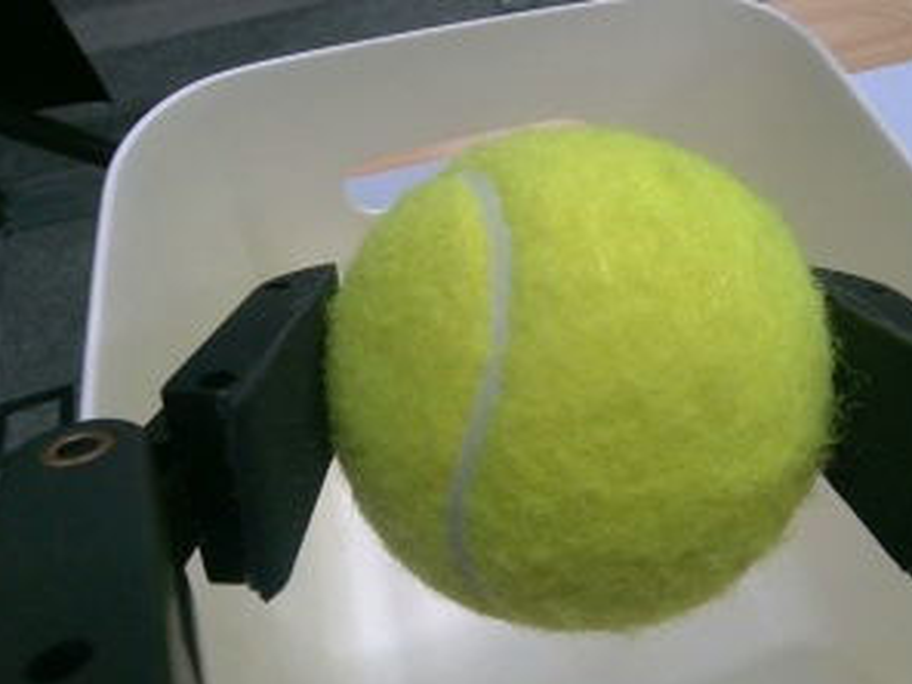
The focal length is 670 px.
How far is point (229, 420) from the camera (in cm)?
7.5
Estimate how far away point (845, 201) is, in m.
0.173
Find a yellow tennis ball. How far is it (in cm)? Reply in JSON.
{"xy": [580, 377], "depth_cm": 7.5}
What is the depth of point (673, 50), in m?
0.194
